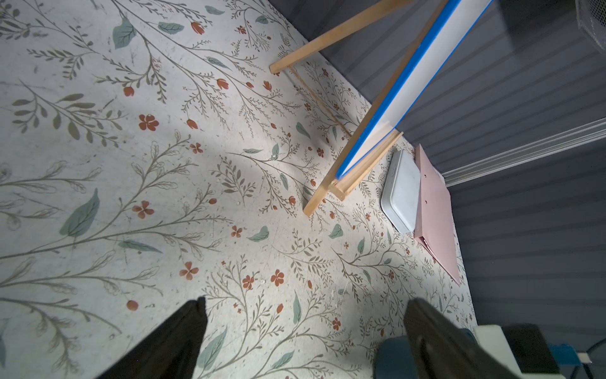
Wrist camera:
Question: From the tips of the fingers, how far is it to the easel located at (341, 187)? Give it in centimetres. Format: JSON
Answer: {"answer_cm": 14.9}

